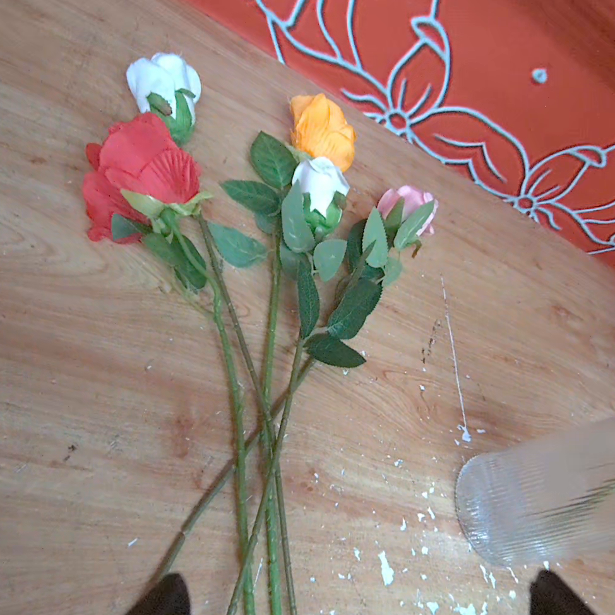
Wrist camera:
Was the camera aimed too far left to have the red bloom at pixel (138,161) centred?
no
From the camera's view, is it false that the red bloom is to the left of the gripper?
no
